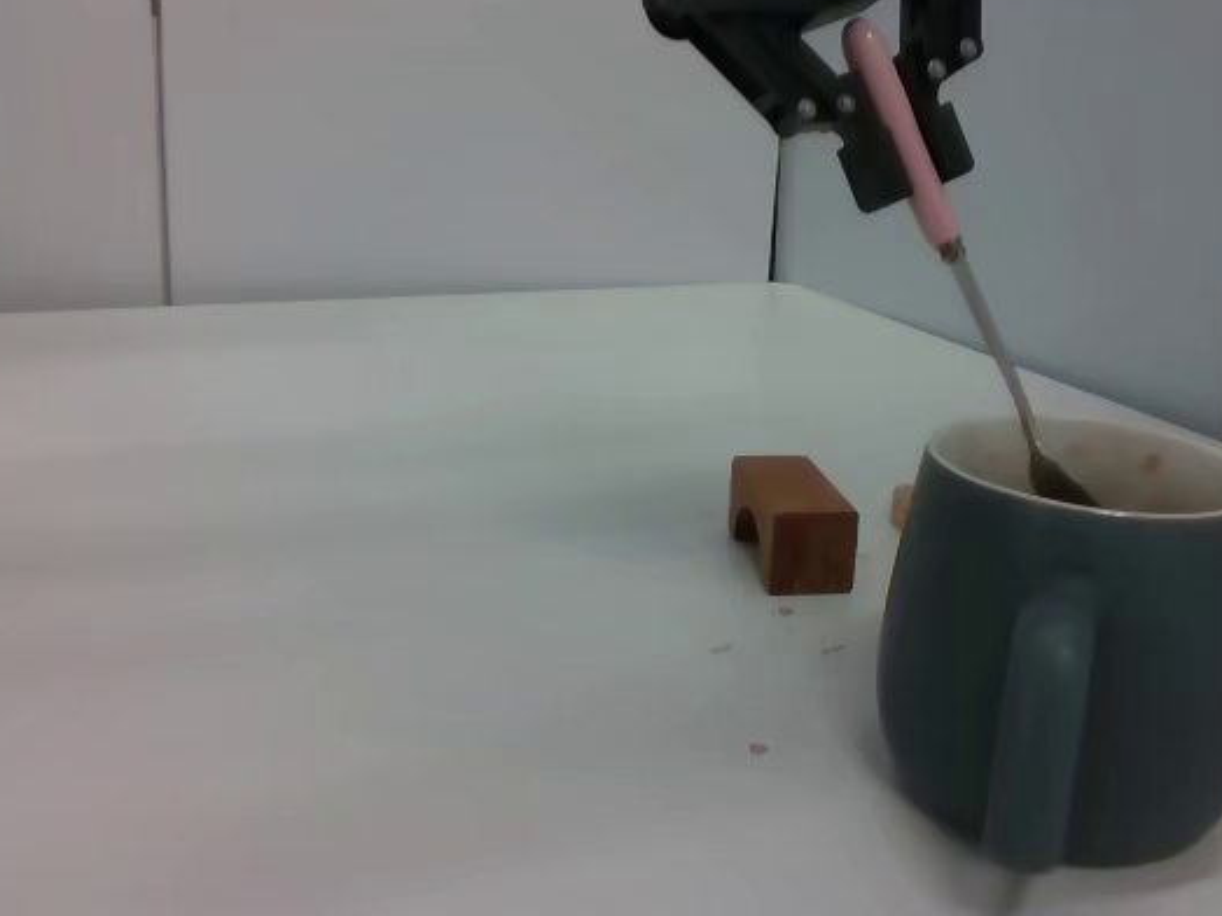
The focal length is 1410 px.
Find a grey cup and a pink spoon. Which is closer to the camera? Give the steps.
Grey cup: at (1075, 683), depth ~ 29.2 cm
Pink spoon: at (935, 216), depth ~ 36.5 cm
Depths: 29.2 < 36.5
Closer: grey cup
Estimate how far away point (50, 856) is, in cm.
31.1
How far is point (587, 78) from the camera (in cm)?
91.4
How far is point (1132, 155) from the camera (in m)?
0.743
